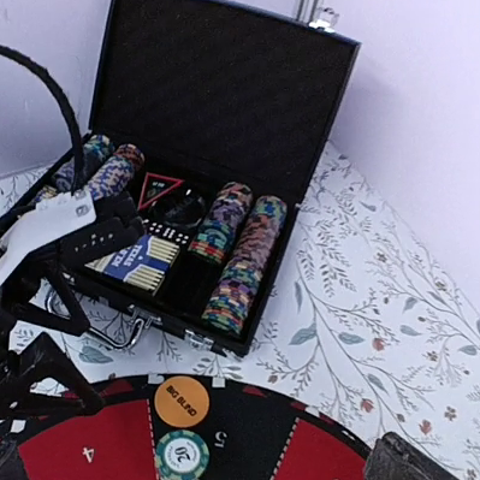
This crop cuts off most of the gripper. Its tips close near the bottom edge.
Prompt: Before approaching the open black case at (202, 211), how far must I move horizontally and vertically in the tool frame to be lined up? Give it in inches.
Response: 1 in to the right, then 3 in down.

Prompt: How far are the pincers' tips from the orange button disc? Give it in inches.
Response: 10 in.

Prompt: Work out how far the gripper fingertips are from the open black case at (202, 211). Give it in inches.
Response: 16 in.

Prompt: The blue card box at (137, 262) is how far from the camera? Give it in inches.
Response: 16 in.

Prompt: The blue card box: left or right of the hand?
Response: Left.

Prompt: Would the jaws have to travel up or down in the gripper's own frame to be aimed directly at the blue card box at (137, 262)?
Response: Down.

